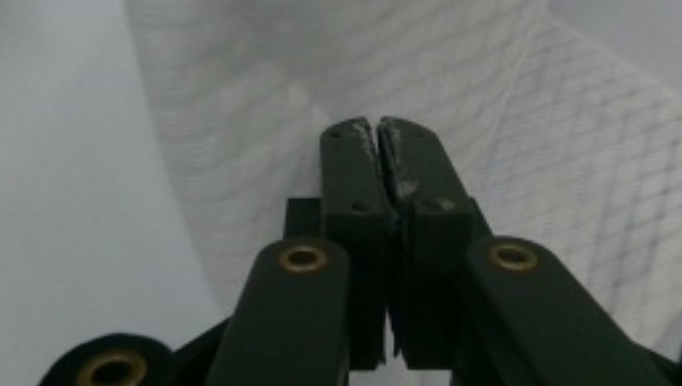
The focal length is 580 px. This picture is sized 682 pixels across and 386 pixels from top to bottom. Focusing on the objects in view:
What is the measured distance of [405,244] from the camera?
8.0 centimetres

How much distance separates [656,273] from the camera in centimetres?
13.9

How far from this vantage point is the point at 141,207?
178 mm

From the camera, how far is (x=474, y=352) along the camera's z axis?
7.4 centimetres

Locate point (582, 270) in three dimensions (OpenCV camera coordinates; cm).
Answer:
(5.9, 1.9, 14.2)

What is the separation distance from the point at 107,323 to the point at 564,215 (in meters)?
0.128

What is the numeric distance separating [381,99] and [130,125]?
0.085m

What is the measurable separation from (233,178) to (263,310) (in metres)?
0.116

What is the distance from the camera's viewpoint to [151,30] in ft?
0.682

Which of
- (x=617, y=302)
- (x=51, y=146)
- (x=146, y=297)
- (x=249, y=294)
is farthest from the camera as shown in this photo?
(x=51, y=146)

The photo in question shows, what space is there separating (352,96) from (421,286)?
0.111 meters

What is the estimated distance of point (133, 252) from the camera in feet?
0.562

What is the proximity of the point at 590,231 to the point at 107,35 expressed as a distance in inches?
7.09

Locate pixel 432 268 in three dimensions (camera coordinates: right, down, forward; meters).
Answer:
(0.012, 0.010, 0.078)

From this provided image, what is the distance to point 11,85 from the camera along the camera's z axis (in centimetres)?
21.3

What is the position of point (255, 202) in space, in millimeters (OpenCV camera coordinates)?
(-25, 2, 171)

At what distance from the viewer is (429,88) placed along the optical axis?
0.178m

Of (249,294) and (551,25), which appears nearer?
(249,294)

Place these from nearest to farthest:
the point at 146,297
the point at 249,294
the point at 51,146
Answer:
the point at 249,294
the point at 146,297
the point at 51,146

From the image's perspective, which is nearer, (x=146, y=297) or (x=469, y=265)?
(x=469, y=265)

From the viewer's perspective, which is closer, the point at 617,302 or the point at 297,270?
the point at 297,270

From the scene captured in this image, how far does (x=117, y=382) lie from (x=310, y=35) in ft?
0.494

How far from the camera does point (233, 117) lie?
18.6 centimetres
